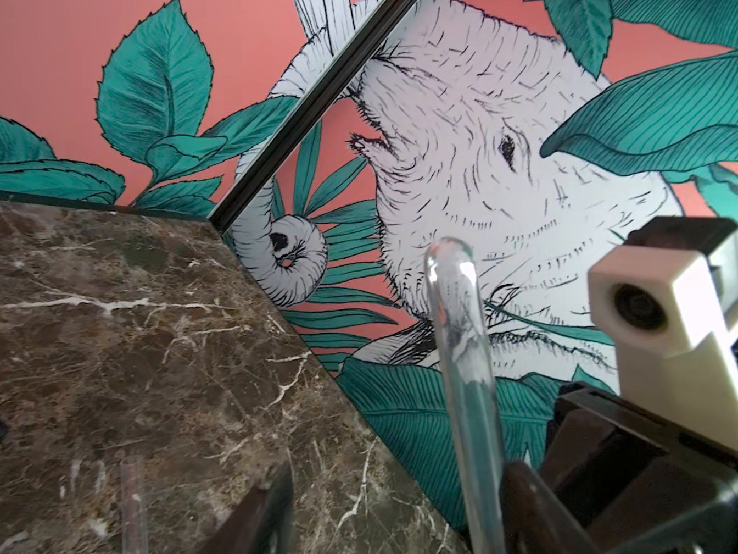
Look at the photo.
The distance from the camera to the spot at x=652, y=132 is 20.7 inches.
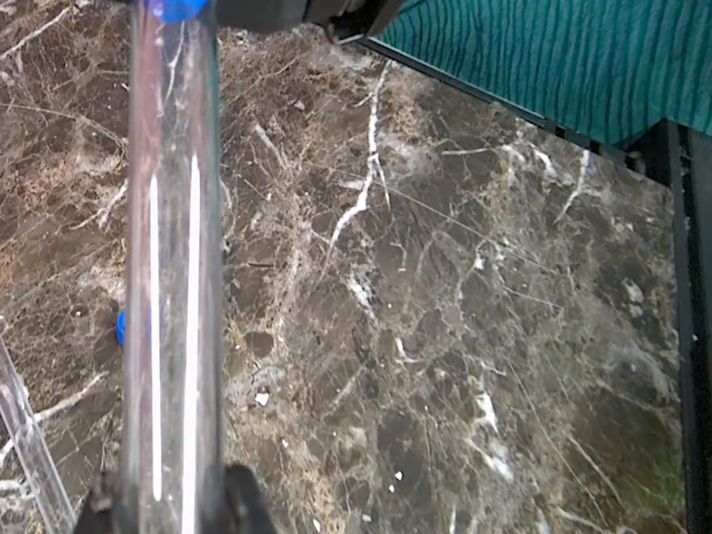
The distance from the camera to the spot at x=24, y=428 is 11.2 inches.
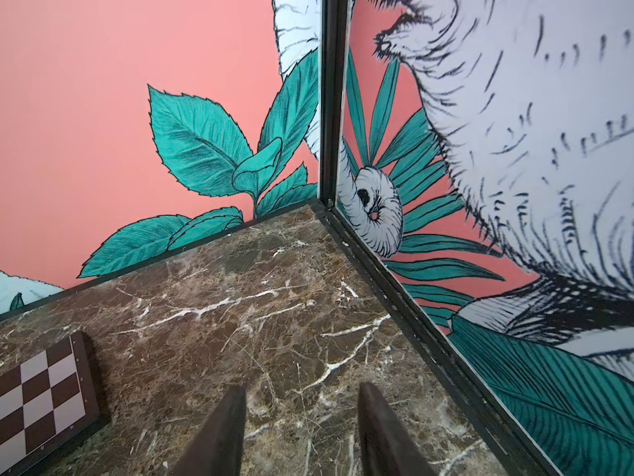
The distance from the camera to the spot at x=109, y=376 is 14.5 inches.
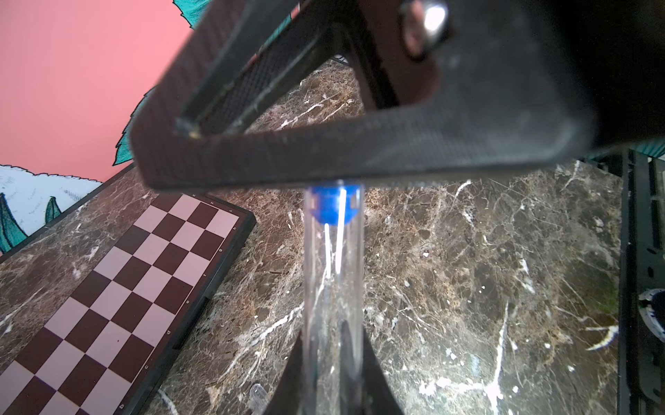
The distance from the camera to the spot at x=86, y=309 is 10.4 inches.
